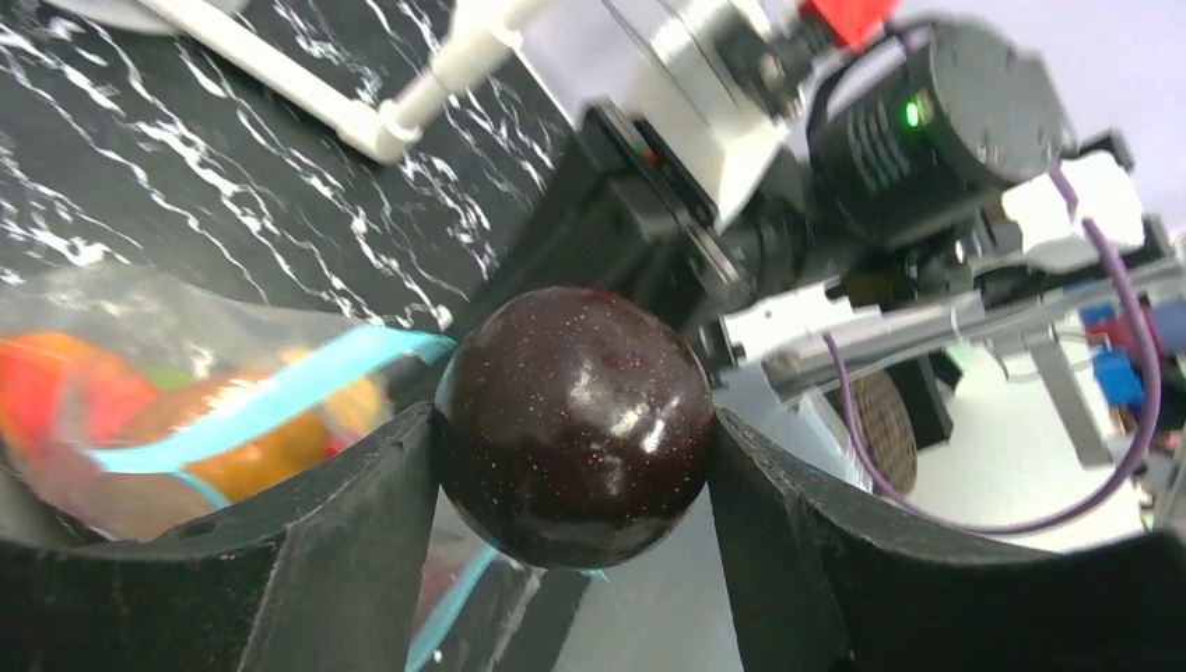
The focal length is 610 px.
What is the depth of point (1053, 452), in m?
2.284
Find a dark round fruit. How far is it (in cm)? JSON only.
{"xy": [574, 395], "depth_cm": 11.7}
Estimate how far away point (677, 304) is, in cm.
19.4
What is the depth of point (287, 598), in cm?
6.8
